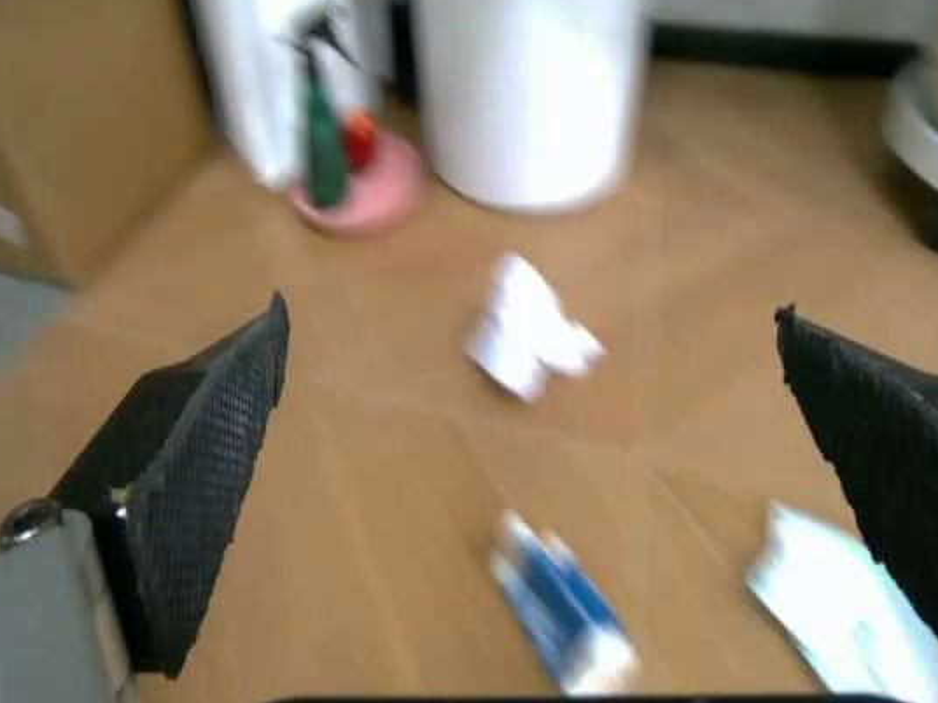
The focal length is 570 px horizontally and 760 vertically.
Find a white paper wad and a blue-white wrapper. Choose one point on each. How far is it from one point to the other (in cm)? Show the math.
White paper wad: pixel (527, 333), depth ~ 67.1 cm
Blue-white wrapper: pixel (564, 602), depth ~ 49.1 cm
Difference in the image plane ~ 17.2 cm
Depth difference = 67.1 - 49.1 = 18.0 cm
Straight-line distance = sqrt(difference in the image plane**2 + depth difference**2) = sqrt(17.2**2 + 18.0**2) = 24.9 cm
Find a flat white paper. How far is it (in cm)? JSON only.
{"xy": [842, 602], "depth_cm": 50.7}
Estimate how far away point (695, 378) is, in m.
0.692
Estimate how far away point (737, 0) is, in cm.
116.0
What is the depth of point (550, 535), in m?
0.576
